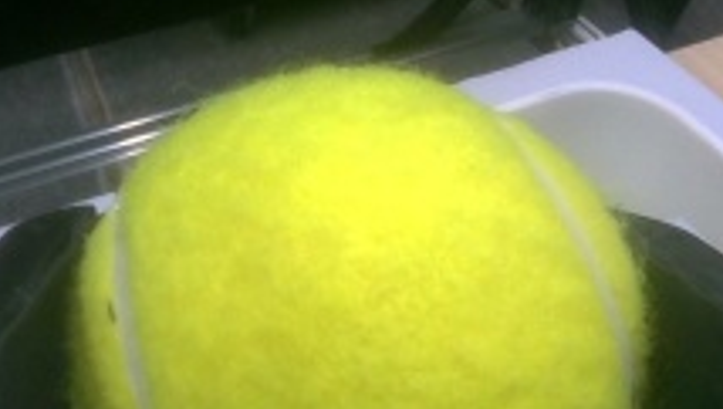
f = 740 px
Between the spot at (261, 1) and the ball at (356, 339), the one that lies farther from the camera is the spot at (261, 1).
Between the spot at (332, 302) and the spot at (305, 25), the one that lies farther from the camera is the spot at (305, 25).
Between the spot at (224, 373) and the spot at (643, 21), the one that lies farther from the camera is the spot at (643, 21).
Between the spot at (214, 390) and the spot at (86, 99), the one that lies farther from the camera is the spot at (86, 99).
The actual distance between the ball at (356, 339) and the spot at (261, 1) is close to 125.4 centimeters.
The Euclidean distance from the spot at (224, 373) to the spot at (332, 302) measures 1.3 centimeters.
